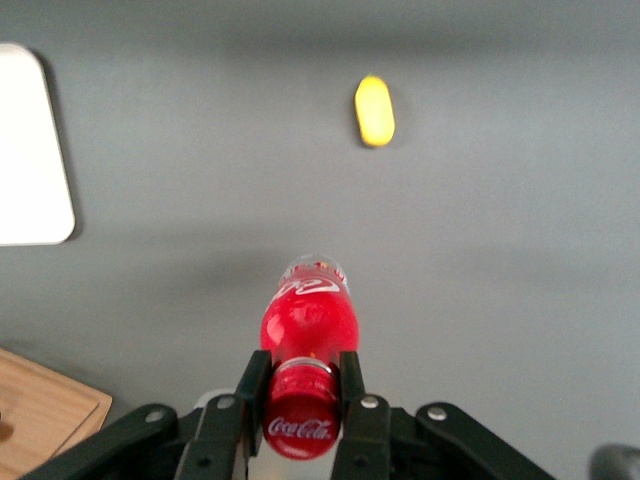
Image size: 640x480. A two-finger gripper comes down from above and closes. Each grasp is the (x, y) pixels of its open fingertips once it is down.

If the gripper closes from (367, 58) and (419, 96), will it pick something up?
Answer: No

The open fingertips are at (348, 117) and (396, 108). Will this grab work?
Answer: Yes

